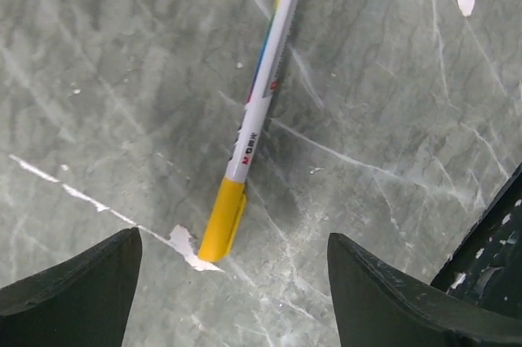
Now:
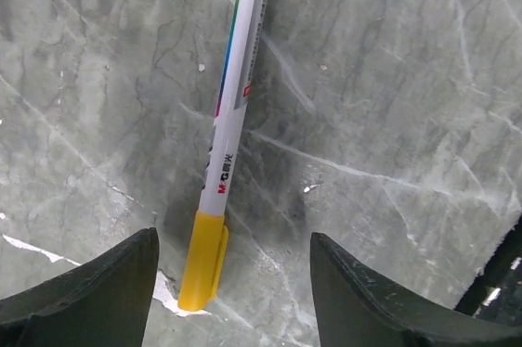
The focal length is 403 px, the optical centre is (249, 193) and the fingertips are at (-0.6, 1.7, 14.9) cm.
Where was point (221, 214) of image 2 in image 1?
[242, 182]
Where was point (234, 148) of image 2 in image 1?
[258, 129]
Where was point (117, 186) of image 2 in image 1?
[161, 153]
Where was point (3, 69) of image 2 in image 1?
[87, 51]
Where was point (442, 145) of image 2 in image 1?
[422, 146]
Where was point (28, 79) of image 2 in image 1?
[105, 60]
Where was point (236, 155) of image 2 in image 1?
[259, 135]
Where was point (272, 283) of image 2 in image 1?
[276, 249]
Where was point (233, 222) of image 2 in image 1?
[250, 192]
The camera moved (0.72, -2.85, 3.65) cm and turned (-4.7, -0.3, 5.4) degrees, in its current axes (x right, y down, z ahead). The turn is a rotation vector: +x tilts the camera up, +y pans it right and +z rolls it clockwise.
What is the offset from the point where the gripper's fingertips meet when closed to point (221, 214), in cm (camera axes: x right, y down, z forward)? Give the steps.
In image 1: (242, 182)
Lens distortion: small
Corrected for the turn = (242, 182) rotated by (4.7, 0.3, -5.4) degrees = (242, 149)
Disparity in y = 149 - 214 = -65 px
Pixels from centre = 149 - 193 = -44 px
Depth = (focal length * move down - pixels from centre * move ahead) / disparity = (403 * (-2.85) - (-44) * 3.65) / (-65) = (-1148.55 - (-160.6)) / (-65) = -987.95 / (-65) = 15.2 cm
Right of the camera = (x - centre x) * depth / focal length = (221 - 249) * 15.2 / 403 = -1.1 cm
Down from the camera = (y - centre y) * depth / focal length = (214 - 193) * 15.2 / 403 = 0.8 cm
From the fingertips = (right, down, depth) - fingertips = (-1.1, 0.8, 15.2) - (-0.6, 1.7, 14.9) = (-0.5, -0.9, 0.3) cm
Between the fingers? maybe
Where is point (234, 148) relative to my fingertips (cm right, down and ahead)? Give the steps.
In image 1: (258, 129)
Lens distortion: small
Corrected for the turn = (258, 129) rotated by (4.7, 0.3, -5.4) degrees = (253, 94)
Disparity in y = 94 - 148 = -54 px
Pixels from centre = 94 - 193 = -99 px
Depth = (focal length * move down - pixels from centre * move ahead) / disparity = (403 * (-2.85) - (-99) * 3.65) / (-54) = (-1148.55 - (-361.35)) / (-54) = -787.2 / (-54) = 14.6 cm
Right of the camera = (x - centre x) * depth / focal length = (234 - 249) * 14.6 / 403 = -0.5 cm
Down from the camera = (y - centre y) * depth / focal length = (148 - 193) * 14.6 / 403 = -1.6 cm
From the fingertips = (right, down, depth) - fingertips = (-0.5, -1.6, 14.6) - (-0.6, 1.7, 14.9) = (0.1, -3.3, -0.3) cm
Between the fingers? no
